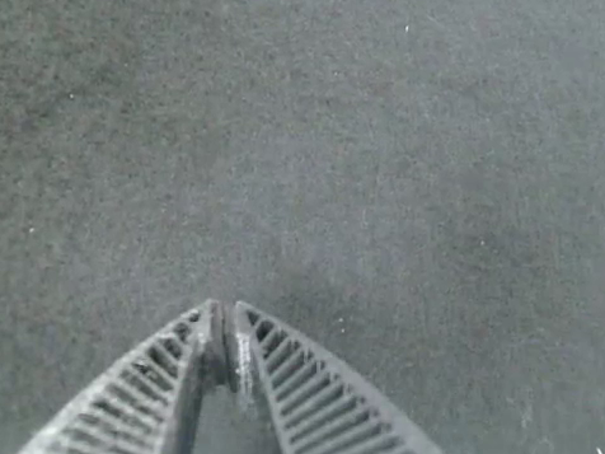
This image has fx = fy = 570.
what is distance of the surface at x=413, y=90 to the camera
[cm] Just the number.
21.2

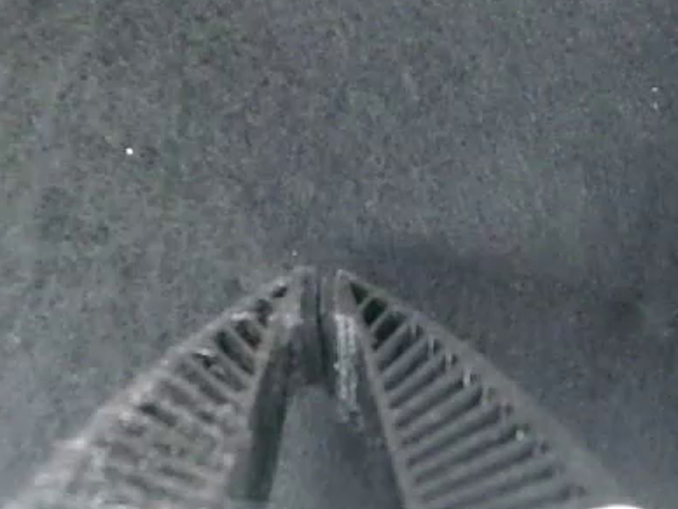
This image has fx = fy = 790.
what is distance of the surface at x=311, y=497 to the camera
[cm] Just the number.
15.7

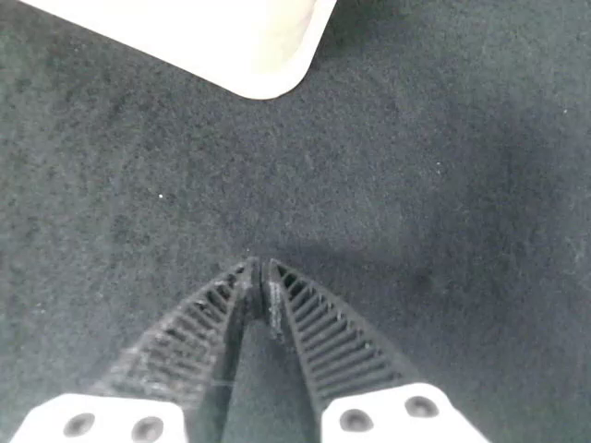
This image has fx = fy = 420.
what is distance of the surface at x=278, y=348 to the camera
[cm] Just the number.
15.4

